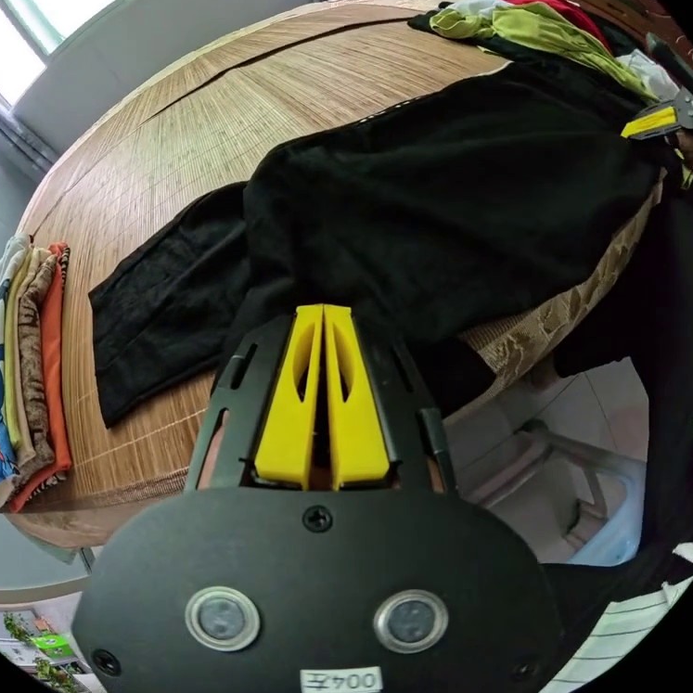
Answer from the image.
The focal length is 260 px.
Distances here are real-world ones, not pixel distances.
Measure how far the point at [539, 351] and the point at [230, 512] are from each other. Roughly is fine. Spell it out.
two hundred ninety-two millimetres
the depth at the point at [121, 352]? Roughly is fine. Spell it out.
two hundred twenty-two millimetres
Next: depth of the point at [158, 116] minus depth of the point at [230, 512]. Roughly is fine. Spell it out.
three hundred sixty-seven millimetres
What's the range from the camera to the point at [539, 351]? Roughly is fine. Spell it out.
two hundred thirty-two millimetres
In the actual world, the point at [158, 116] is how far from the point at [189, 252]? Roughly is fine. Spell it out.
six hundred sixty-two millimetres
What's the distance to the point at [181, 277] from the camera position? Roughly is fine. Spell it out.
two hundred twenty-four millimetres
